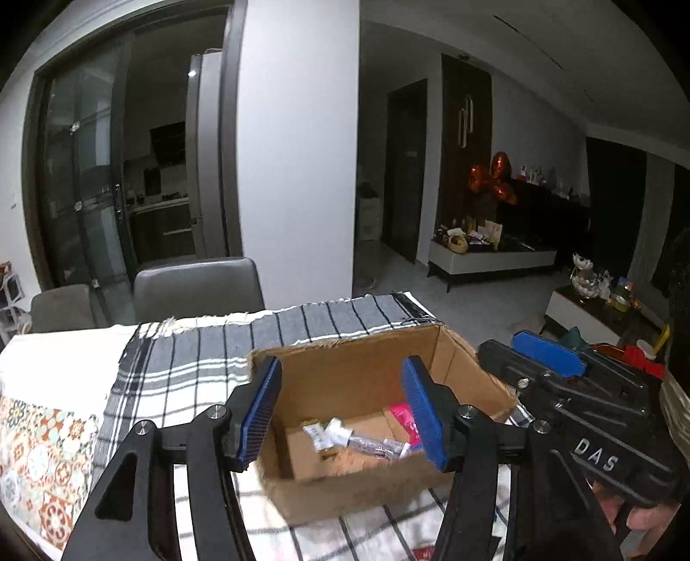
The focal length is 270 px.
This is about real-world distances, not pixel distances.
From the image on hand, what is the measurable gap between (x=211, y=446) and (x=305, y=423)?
0.952 feet

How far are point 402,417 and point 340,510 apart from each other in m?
0.16

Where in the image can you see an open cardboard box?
(345,371)

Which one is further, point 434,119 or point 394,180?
point 394,180

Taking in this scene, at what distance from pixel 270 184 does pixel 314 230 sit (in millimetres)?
331

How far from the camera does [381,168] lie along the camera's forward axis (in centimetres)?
324.7

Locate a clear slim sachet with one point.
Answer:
(367, 442)

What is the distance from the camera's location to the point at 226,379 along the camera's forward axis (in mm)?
407

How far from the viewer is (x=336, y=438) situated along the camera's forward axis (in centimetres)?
30.3

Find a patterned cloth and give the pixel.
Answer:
(39,453)

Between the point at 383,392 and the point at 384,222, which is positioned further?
the point at 384,222

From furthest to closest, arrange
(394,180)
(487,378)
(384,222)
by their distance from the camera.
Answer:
(384,222) → (394,180) → (487,378)

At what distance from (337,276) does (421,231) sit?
60.67 inches

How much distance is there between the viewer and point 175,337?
1.633 ft

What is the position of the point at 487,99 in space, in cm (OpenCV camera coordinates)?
(148.4, -196.7, 184.7)

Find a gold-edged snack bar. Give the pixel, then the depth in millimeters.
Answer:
(317,436), 304 millimeters

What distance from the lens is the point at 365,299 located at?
66.7 centimetres

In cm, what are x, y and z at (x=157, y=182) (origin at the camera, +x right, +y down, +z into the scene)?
(-248.0, -148.7, 269.7)

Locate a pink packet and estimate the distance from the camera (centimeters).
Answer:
(403, 417), 32.4 centimeters

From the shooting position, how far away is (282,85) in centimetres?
93.7

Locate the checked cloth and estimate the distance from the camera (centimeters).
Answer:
(181, 367), 42.1 centimeters

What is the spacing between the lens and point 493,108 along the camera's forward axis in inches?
75.14

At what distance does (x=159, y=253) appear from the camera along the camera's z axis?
275.3 cm
